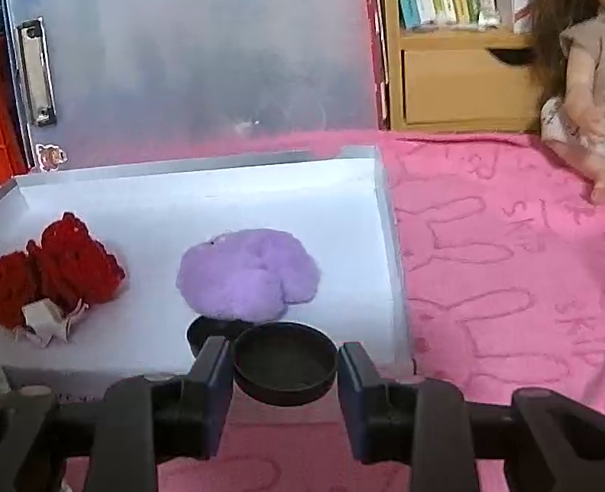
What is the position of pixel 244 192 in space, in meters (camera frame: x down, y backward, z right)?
(-0.040, -0.423, -0.043)

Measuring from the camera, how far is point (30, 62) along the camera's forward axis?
1.497 ft

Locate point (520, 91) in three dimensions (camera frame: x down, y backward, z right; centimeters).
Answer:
(-14.3, -49.4, 20.6)

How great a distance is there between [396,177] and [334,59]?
4.88 inches

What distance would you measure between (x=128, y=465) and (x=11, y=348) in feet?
0.882

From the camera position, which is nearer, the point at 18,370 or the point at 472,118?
the point at 18,370

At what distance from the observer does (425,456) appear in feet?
0.236

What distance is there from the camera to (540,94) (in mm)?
492

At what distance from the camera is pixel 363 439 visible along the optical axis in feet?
0.311

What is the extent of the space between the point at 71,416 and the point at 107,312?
0.245 m

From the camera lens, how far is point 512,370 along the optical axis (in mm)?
256

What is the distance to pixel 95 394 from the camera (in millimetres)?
234

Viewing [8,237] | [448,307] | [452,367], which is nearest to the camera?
[452,367]

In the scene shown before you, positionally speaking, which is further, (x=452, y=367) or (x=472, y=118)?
(x=472, y=118)

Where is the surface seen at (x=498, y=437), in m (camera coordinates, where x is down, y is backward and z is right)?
(0.032, -0.086, 0.032)

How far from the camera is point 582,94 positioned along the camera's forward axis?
38.8cm

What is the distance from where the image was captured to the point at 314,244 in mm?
361

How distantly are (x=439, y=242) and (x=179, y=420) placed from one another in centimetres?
28.8

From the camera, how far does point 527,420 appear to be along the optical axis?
8.0 centimetres

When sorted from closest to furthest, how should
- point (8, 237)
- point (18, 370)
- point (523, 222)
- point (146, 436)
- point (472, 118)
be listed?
point (146, 436) → point (18, 370) → point (523, 222) → point (8, 237) → point (472, 118)

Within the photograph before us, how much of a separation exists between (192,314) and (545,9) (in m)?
0.380

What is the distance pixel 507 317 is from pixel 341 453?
123 millimetres

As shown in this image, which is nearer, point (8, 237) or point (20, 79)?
point (8, 237)
